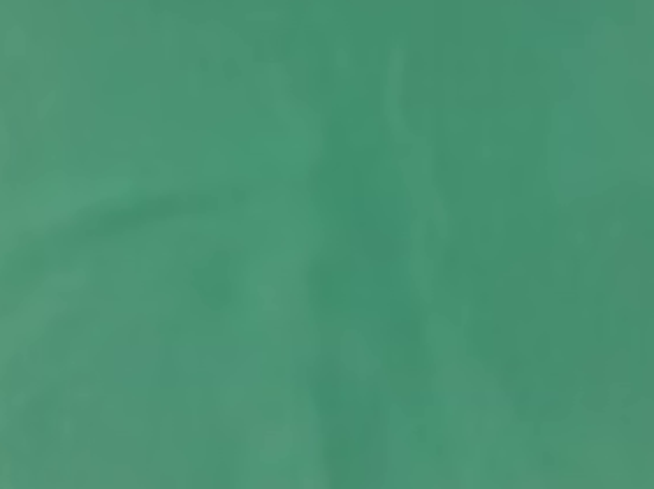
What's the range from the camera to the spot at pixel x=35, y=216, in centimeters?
41.9cm
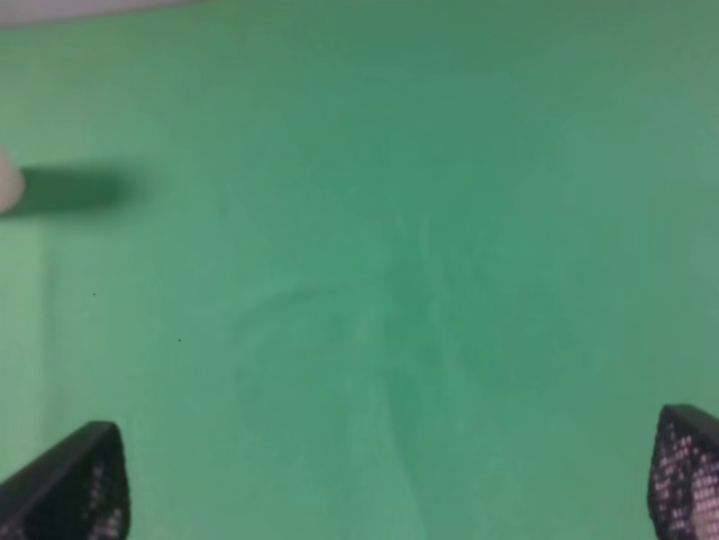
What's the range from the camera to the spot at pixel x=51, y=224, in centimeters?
47.2cm
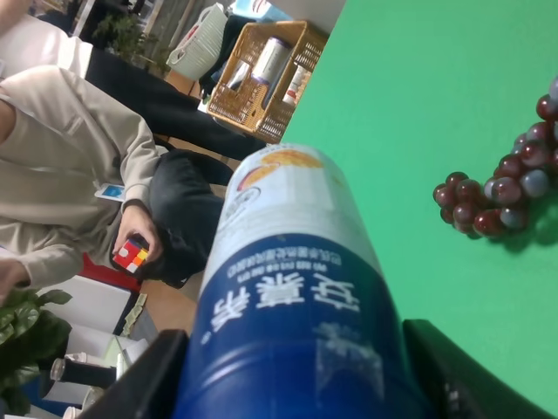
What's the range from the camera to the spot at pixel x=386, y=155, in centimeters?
49.3cm
